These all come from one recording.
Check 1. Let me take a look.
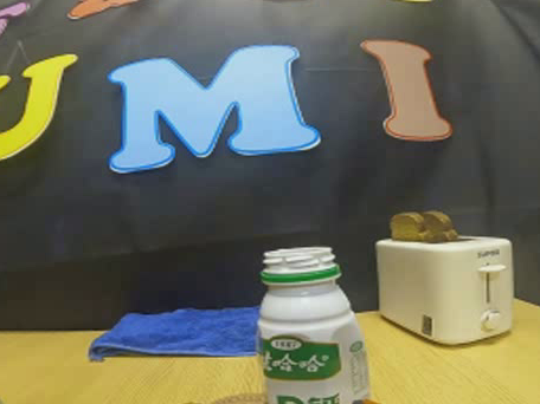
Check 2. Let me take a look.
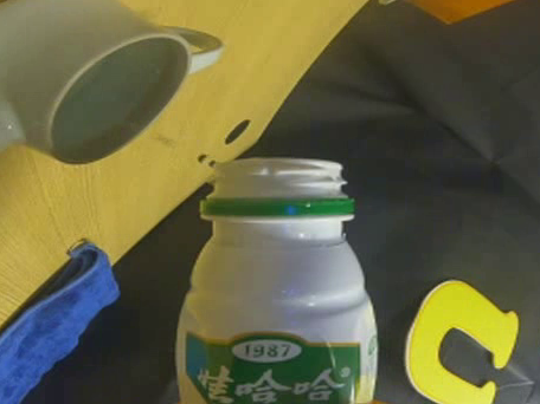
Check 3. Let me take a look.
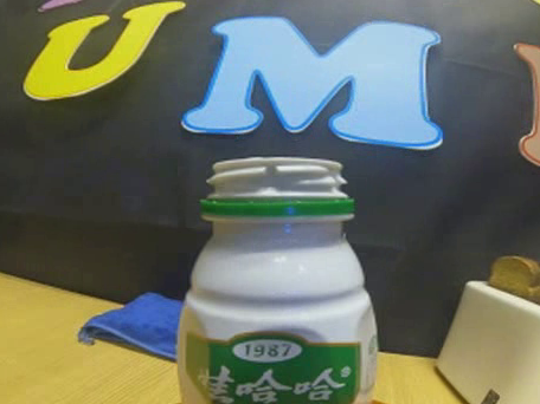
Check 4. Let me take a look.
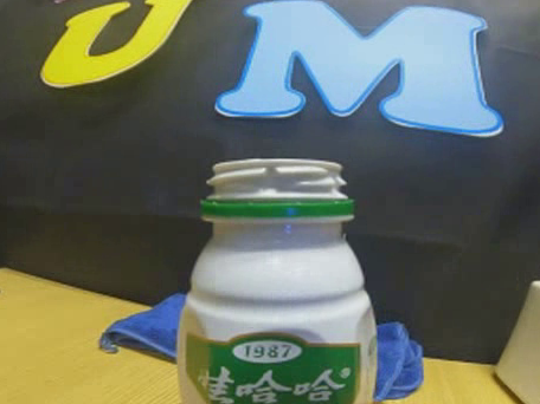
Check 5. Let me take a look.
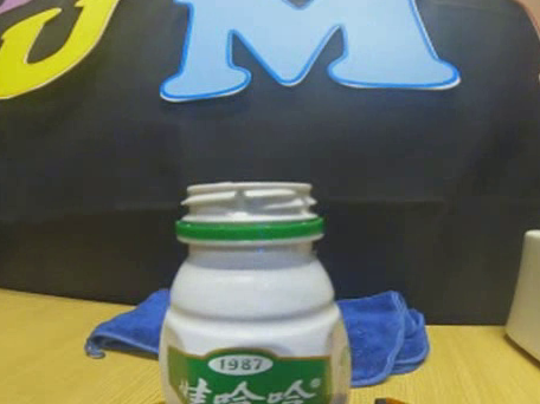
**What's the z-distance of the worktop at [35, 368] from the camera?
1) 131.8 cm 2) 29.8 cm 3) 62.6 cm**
2)

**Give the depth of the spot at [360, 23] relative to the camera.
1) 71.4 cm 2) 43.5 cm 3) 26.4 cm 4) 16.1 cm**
2)

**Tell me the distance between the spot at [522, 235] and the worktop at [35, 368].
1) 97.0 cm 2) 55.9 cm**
2)

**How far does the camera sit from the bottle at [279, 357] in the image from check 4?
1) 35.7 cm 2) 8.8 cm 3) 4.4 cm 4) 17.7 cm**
2)

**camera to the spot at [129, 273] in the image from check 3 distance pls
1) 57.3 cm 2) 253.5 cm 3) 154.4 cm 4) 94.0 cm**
1)

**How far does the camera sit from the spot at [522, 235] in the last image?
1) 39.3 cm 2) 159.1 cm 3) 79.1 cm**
1)

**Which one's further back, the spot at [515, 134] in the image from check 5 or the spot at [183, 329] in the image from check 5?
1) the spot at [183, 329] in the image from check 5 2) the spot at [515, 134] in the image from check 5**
2)

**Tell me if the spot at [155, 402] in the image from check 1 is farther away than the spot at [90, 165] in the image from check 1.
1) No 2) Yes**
1)

